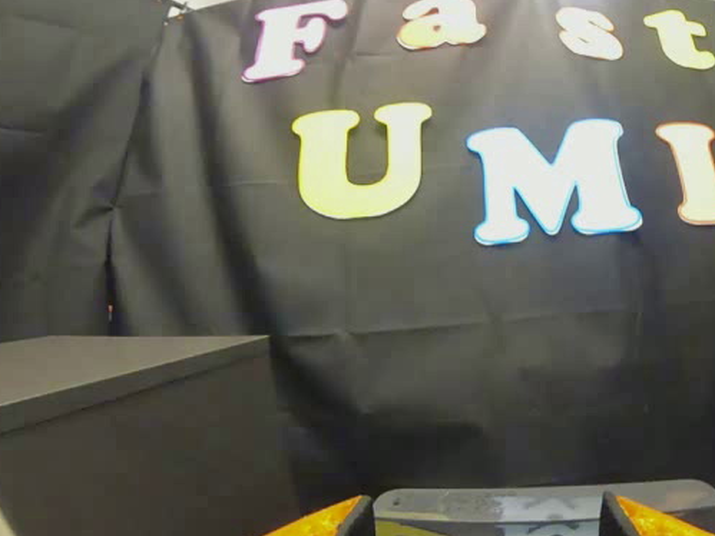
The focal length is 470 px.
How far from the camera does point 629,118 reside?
93.7 centimetres

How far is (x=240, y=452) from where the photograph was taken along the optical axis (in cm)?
37.7

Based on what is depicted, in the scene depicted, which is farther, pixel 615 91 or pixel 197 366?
pixel 615 91

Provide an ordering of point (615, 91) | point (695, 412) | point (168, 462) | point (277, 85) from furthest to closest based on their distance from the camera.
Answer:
point (277, 85), point (615, 91), point (695, 412), point (168, 462)

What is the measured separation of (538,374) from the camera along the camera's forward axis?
2.801ft

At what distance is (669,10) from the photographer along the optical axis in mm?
977

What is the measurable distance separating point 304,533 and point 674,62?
138.8 centimetres

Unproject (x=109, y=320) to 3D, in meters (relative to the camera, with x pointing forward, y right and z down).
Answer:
(1.024, -0.617, 0.118)

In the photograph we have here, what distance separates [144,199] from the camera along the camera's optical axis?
106.4 cm

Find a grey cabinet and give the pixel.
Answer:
[98,443]

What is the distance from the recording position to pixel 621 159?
3.013ft

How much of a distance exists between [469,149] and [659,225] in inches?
18.62

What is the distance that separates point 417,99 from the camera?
3.551 feet

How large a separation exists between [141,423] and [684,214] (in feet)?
3.53

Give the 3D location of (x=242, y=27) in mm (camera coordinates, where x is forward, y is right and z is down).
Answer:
(1201, -399, -813)

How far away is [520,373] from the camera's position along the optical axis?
862 mm

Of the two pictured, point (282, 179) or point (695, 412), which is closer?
point (695, 412)

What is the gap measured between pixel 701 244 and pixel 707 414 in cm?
45.2
